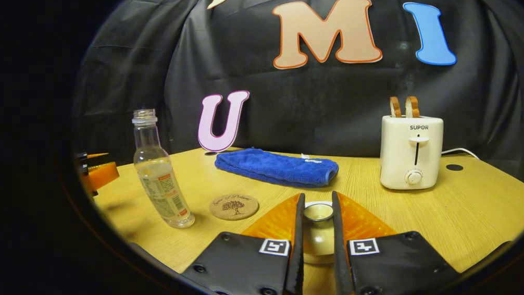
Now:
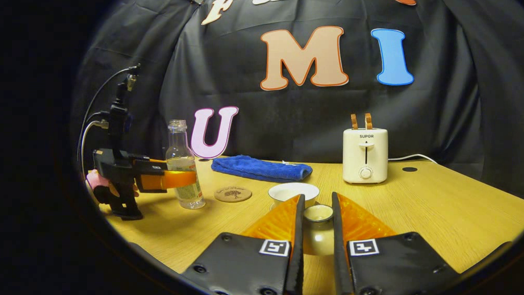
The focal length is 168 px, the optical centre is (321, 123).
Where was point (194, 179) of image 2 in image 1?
[173, 191]
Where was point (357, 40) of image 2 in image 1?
[388, 13]
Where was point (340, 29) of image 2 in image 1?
[367, 1]
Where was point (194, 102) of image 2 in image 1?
[201, 88]
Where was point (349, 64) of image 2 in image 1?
[381, 38]
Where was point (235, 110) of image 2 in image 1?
[245, 94]
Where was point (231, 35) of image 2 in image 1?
[239, 13]
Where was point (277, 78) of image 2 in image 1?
[294, 55]
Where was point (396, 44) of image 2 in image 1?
[432, 19]
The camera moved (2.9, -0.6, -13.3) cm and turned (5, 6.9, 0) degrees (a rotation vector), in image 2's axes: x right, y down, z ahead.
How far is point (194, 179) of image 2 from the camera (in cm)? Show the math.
Same point in image 1: (173, 191)
Lens distortion: too large to triangulate
Depth ≈ 24.1 cm
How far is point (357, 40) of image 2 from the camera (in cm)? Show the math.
Same point in image 1: (388, 13)
Lens distortion: too large to triangulate
Depth ≈ 66.2 cm
